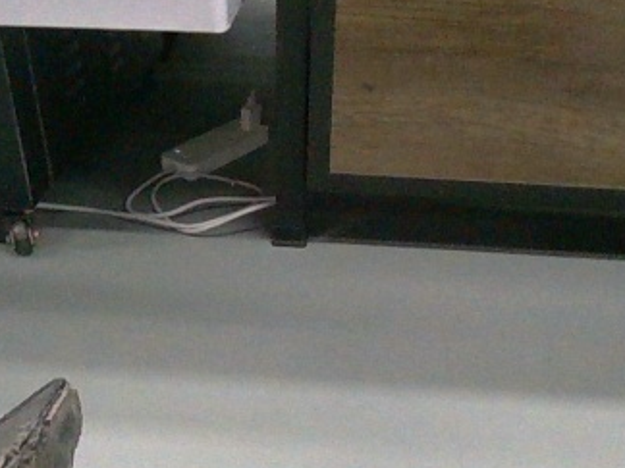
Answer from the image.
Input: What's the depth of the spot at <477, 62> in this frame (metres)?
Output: 0.975
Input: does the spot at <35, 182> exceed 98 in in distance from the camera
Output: Nope.
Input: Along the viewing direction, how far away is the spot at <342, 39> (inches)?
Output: 38.5
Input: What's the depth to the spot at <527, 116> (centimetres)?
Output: 100.7
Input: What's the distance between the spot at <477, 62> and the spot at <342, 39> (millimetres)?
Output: 173
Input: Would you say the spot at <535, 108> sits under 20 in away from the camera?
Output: Nope.
